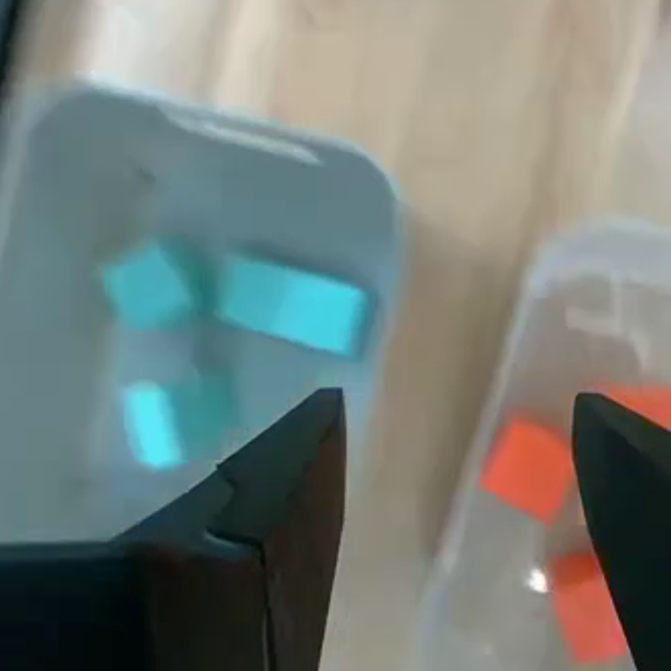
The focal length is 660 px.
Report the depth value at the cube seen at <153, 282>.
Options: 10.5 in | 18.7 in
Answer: 10.5 in
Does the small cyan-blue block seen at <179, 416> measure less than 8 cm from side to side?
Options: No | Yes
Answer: Yes
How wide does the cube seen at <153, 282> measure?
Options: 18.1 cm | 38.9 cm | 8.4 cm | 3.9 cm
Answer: 3.9 cm
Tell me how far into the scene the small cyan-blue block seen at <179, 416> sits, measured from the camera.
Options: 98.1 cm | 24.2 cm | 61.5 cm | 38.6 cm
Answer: 24.2 cm
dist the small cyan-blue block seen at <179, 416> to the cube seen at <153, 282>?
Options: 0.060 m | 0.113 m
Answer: 0.060 m
